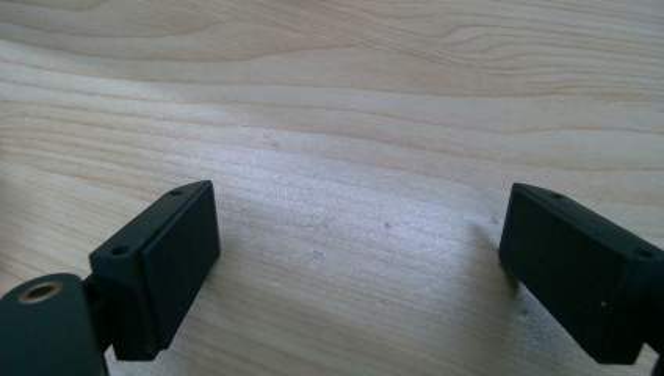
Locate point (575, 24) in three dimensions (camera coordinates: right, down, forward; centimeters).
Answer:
(10.4, -7.0, 14.4)

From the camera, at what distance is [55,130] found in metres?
0.119

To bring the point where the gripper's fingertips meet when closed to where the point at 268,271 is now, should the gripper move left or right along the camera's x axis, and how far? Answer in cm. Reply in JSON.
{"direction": "left", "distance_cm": 2.7}

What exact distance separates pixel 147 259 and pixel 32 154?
3.58 inches

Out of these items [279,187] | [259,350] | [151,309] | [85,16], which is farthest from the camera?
[85,16]

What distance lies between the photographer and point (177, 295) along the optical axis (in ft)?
0.229

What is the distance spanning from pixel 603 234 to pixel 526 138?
63 mm

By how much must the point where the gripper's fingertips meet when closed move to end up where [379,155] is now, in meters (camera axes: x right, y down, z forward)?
(0.007, -0.017, 0.002)

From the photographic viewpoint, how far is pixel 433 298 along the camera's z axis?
0.311 ft

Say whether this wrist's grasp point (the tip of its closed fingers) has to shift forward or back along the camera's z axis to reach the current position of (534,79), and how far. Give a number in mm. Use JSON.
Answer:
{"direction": "forward", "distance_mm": 18}

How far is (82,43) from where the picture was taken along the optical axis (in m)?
0.138

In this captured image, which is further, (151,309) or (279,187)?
(279,187)

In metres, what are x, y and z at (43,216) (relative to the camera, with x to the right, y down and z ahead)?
(-0.089, 0.009, 0.105)

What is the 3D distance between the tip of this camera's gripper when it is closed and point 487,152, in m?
0.048

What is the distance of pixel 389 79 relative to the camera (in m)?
0.130

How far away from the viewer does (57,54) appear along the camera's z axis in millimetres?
135

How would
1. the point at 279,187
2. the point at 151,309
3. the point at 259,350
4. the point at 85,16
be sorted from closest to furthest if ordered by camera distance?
the point at 151,309 → the point at 259,350 → the point at 279,187 → the point at 85,16

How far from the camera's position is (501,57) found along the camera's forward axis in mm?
135

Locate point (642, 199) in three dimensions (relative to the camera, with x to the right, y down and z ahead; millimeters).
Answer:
(100, 4, 109)

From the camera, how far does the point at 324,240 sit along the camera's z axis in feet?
0.334

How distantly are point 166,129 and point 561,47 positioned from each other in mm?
157

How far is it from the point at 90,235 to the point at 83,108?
51mm

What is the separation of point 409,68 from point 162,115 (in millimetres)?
94

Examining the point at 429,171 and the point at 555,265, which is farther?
the point at 429,171

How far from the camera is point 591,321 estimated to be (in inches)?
2.52

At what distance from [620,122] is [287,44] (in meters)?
0.128

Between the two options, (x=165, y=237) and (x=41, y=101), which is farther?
(x=41, y=101)
